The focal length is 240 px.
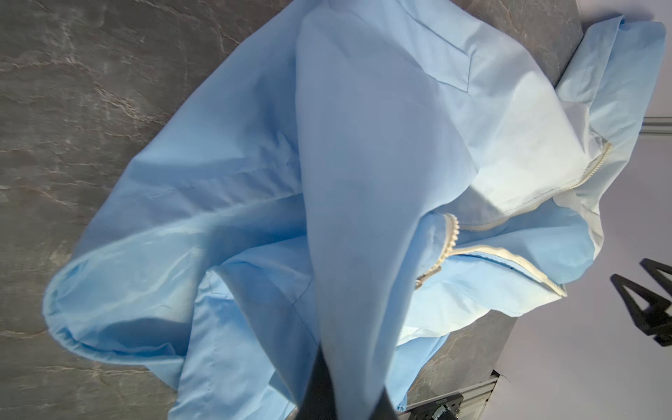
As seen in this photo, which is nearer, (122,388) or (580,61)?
(122,388)

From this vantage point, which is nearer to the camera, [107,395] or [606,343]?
[107,395]

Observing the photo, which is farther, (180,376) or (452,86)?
(452,86)

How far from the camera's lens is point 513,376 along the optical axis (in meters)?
0.668

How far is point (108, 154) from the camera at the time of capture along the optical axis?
149 millimetres

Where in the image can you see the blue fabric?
[363, 254]

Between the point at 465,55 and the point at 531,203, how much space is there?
0.207 m

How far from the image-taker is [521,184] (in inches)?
11.56

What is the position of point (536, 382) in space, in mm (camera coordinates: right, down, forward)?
(524, 439, 630)

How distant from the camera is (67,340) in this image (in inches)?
5.84

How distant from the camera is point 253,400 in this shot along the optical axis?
0.196 metres

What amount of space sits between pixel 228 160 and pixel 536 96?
0.309 metres

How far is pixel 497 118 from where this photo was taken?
0.801ft

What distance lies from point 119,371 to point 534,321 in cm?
84.0

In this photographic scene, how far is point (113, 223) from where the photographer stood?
0.139 metres

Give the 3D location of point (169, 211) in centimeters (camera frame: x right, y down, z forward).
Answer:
(-10.7, 0.3, 14.8)

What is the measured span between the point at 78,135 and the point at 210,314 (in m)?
0.132

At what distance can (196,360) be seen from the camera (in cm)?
17.7
